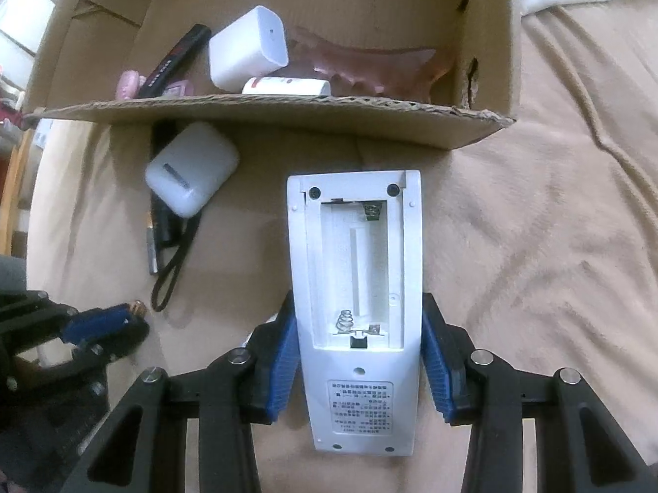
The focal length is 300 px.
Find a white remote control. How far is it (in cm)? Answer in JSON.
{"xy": [360, 276], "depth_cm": 10.1}
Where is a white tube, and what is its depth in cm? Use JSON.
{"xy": [286, 86], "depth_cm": 14.8}
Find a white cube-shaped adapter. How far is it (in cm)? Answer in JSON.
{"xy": [249, 48], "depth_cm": 14.2}
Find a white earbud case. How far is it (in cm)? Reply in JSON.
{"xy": [190, 168], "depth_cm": 14.4}
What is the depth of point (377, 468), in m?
0.130
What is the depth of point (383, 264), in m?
0.100
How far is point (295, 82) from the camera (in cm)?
14.8
